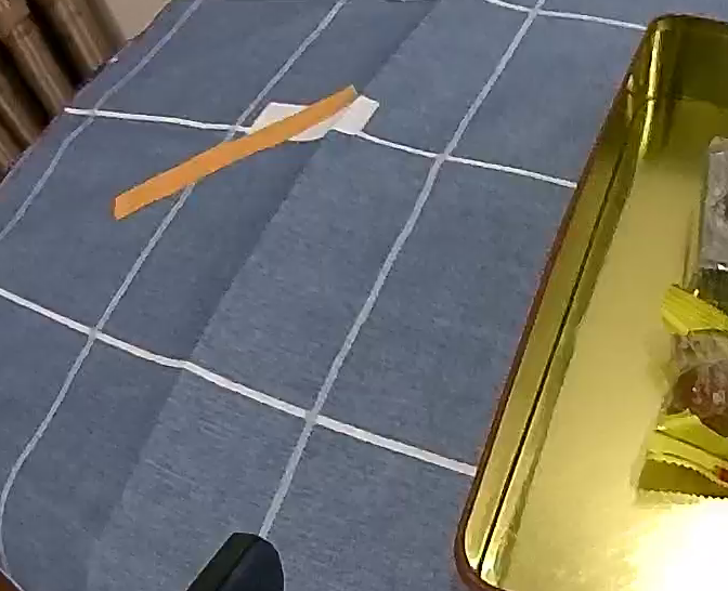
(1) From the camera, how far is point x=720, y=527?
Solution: 17 cm.
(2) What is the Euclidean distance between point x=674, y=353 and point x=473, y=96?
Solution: 17 cm.
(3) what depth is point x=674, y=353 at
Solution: 19 cm.
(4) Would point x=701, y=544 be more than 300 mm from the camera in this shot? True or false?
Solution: False.
